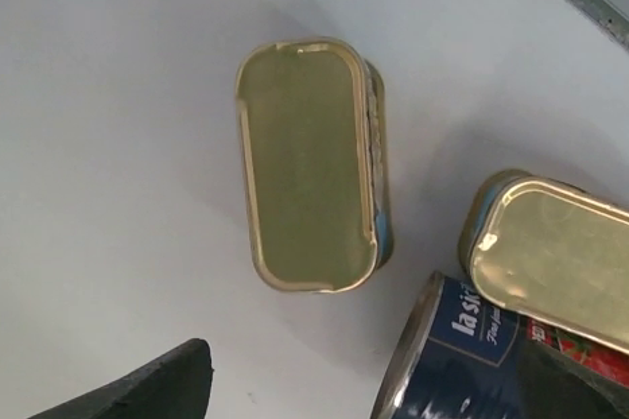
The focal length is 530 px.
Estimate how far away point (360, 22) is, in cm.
23.3
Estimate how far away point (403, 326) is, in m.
0.262
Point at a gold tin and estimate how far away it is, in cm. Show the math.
Pixel: (309, 97)
Opposite edges: (306, 40), (324, 291)
Span in the image = √((324 − 306)² + (291 − 40)²) = 252 px
Physical span ≈ 9.3 cm
Distance = focal length × physical span ÷ span in the image = 530 × 9.3 ÷ 252 = 19.6 cm
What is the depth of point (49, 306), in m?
0.284
